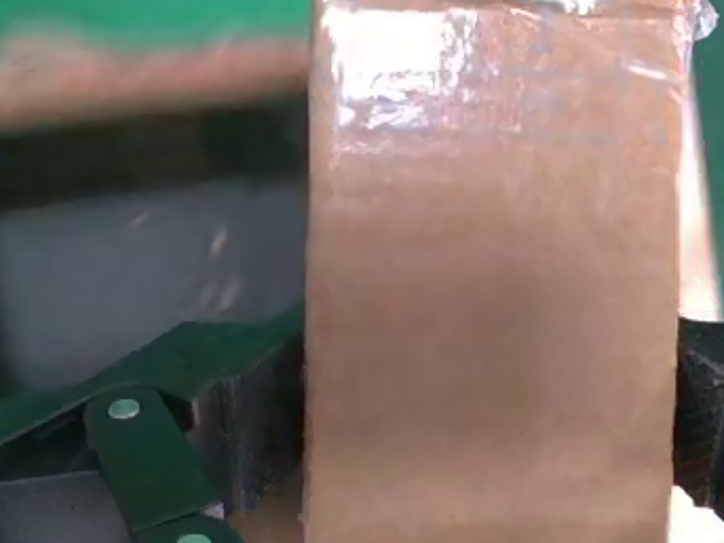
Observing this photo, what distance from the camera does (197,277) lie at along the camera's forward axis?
0.601m

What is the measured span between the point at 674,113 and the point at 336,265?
0.049m

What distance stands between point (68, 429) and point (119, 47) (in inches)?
18.06

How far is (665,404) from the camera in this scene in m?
0.126

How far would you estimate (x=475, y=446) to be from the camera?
0.127m

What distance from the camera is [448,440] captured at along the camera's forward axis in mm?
127

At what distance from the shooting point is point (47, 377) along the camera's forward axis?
1.932 ft

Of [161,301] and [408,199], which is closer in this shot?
[408,199]

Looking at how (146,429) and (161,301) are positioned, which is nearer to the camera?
(146,429)

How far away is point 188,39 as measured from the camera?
0.540 meters

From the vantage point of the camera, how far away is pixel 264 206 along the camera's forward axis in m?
0.598

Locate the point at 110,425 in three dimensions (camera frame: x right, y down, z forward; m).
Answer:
(-0.029, 0.018, 0.108)

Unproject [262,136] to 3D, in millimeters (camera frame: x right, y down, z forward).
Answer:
(-62, -86, 589)

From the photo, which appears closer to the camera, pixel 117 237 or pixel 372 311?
pixel 372 311

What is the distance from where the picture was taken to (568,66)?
11.9 centimetres

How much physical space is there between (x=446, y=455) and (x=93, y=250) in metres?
0.492

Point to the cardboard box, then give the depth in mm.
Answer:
(492,265), 123 mm

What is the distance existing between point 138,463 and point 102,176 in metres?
0.501
